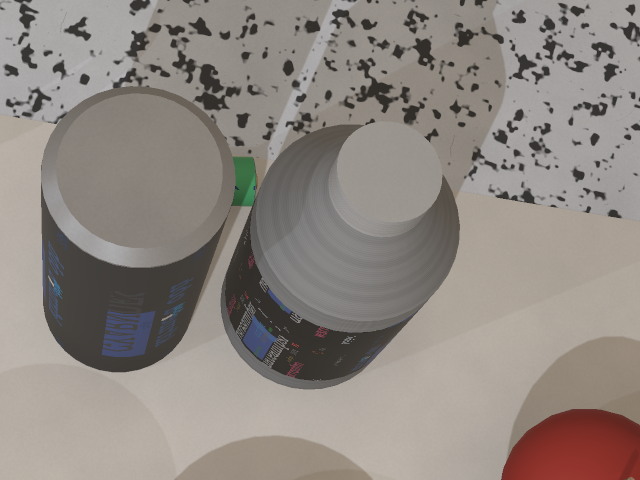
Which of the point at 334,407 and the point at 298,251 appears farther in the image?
the point at 334,407

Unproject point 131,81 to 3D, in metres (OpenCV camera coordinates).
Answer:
(-0.071, -0.060, 0.538)

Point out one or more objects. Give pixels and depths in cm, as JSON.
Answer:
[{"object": "can", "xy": [130, 223], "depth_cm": 37.9}]

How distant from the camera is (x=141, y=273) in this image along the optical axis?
386 millimetres

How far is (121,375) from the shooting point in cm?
50.2

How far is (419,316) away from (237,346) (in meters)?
0.07

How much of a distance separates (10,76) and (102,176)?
164 millimetres

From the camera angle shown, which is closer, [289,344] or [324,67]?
[289,344]

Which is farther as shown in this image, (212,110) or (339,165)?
(212,110)

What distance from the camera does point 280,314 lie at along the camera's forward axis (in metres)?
0.44

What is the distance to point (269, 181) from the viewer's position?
0.43m

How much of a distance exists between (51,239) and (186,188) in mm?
44

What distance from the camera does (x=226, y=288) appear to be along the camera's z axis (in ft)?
1.63

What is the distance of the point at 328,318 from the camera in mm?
425

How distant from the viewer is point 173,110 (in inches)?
15.43

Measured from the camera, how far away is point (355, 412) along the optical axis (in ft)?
1.68

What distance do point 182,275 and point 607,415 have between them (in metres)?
0.17

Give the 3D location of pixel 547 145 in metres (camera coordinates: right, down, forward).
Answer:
(0.090, -0.037, 0.561)
